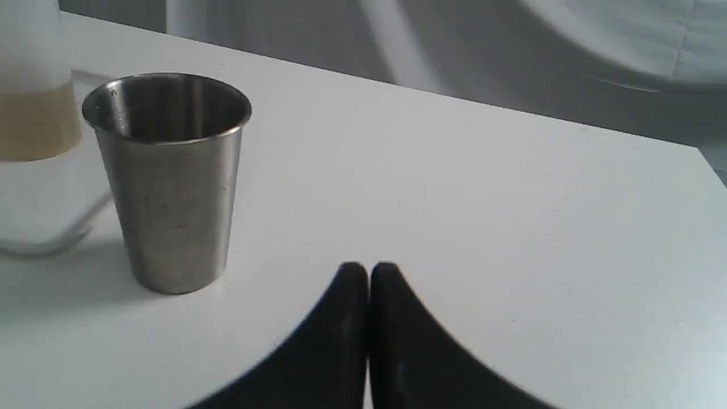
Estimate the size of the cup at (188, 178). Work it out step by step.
Physical span ≈ 13.7 cm
Edge pixels: (155, 73), (219, 275)
Span in the image = sqrt((219 - 155)^2 + (275 - 73)^2) = 212 px
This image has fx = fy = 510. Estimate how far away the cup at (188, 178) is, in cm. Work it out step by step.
Distance from the camera = focal length * physical span / span in the image = 510 * 13.7 / 212 = 33.0 cm
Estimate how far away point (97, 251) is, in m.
0.35
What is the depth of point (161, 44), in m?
0.68
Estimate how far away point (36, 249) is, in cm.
34.4
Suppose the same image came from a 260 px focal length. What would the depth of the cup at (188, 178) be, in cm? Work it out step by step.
Distance from the camera = focal length * physical span / span in the image = 260 * 13.7 / 212 = 16.8 cm
